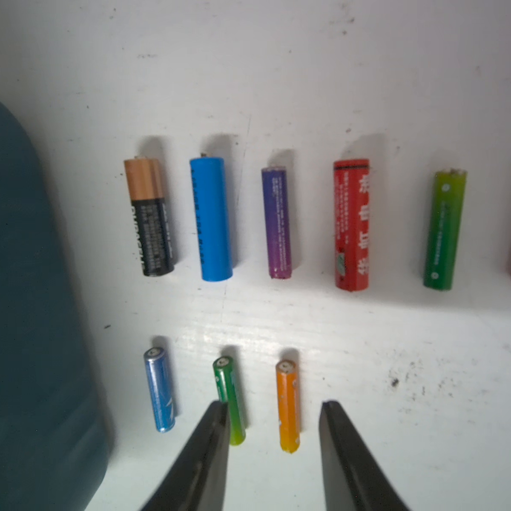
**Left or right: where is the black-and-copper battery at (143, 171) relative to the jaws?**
left

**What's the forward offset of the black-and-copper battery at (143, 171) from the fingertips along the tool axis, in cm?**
5.8 centimeters

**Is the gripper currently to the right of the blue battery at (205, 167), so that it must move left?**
yep

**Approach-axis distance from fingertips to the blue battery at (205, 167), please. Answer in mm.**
53 millimeters

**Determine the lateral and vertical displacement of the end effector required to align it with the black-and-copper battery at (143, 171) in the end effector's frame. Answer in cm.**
5.2 centimeters to the left, 6.4 centimeters up

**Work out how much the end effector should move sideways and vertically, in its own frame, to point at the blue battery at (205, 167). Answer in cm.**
2.5 centimeters to the left, 6.6 centimeters up

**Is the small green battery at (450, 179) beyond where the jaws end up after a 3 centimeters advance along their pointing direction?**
yep

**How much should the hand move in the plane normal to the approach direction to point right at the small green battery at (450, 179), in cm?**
6.5 centimeters to the right, 6.4 centimeters up

